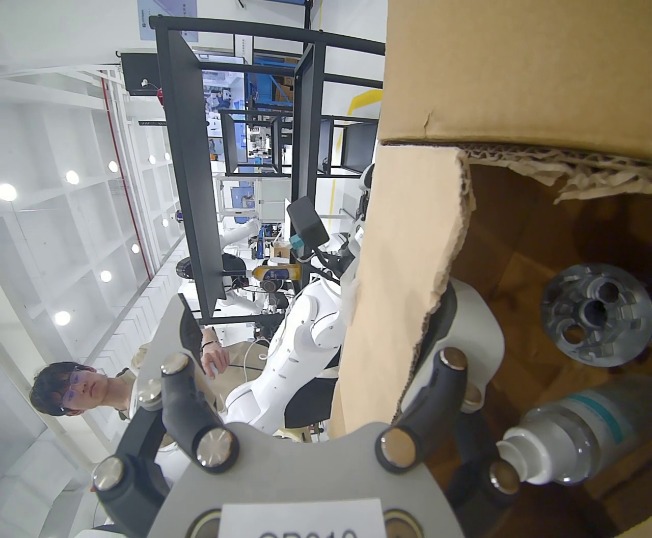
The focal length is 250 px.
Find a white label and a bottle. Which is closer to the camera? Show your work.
White label: pixel (338, 518), depth ≈ 5.2 cm
Bottle: pixel (564, 441), depth ≈ 10.9 cm
Compare the depths: 5.2 < 10.9
Answer: white label
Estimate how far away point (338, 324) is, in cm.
37.6
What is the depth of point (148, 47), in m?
2.523
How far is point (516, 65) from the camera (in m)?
0.070
